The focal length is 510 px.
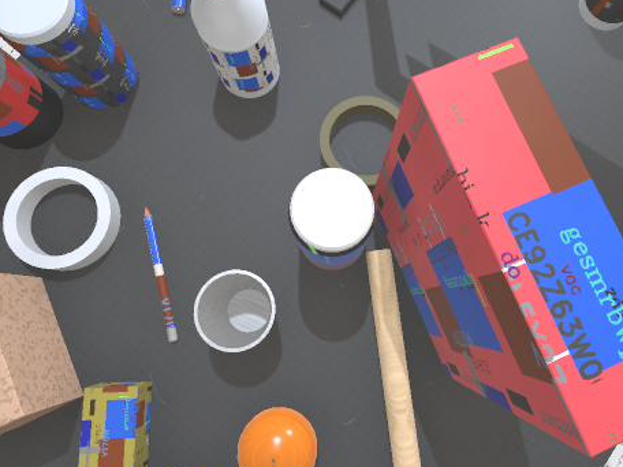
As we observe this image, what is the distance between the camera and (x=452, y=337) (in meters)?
0.400

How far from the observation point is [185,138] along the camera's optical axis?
54.7 cm

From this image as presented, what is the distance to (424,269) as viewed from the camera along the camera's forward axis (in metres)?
0.403

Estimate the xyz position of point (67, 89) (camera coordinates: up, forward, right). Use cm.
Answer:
(13.8, 50.5, -23.0)

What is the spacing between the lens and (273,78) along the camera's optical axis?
1.764 ft

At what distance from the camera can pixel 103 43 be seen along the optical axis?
47.2 centimetres

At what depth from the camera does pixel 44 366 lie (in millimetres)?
472

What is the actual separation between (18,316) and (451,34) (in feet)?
1.665

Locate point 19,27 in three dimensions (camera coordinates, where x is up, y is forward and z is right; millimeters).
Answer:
(160, 411, -225)

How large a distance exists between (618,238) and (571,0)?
1.481 ft

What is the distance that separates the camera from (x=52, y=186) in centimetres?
53.8

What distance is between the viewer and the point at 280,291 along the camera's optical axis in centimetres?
51.9

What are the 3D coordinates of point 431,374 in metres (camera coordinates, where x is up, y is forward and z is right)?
(-0.138, 0.500, 0.118)

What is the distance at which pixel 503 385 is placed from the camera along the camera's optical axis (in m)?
0.309
